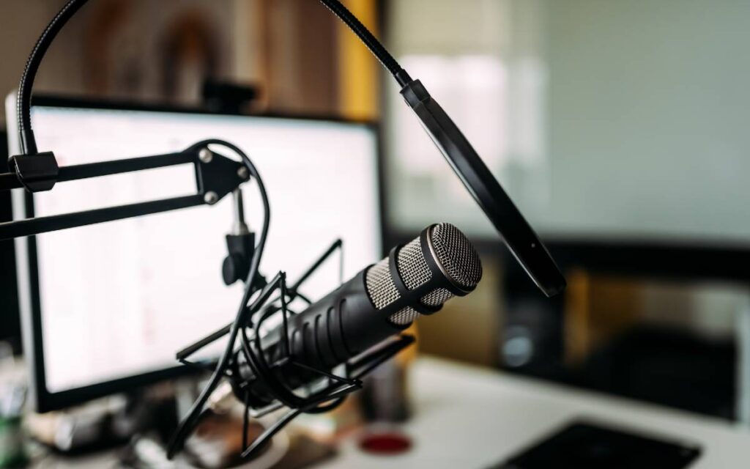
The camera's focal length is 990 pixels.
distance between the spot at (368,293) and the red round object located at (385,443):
16 inches.
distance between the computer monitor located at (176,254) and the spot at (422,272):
16 inches.
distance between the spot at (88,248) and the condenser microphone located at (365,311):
14 inches.
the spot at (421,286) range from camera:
29 inches.
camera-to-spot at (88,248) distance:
39 inches.
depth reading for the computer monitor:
41 inches.
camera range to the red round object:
44 inches.
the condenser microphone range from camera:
30 inches.
